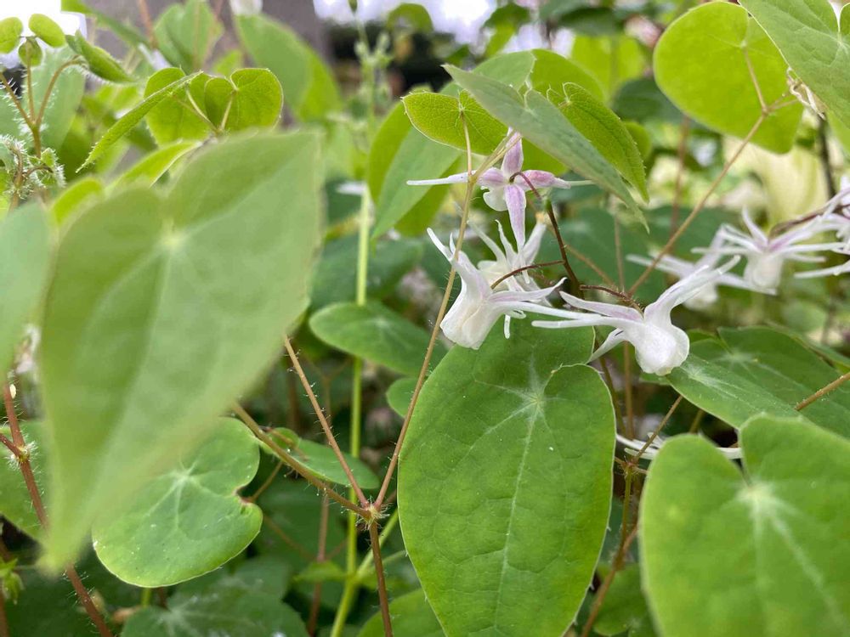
<question>Give the 3D distance separating pixel <289, 153> and the small green leaflet at <543, 129>. (Unit: centimetres) Number only.</question>
<answer>3.8</answer>
<question>Which would the camera see as farther away: the green leaf at <171, 317> or the small green leaflet at <543, 129>?</question>
<answer>small green leaflet</answer>
<question>Let me know the depth of pixel <190, 362>. (Unit: centimetres) Number only.</question>
<answer>10.4</answer>
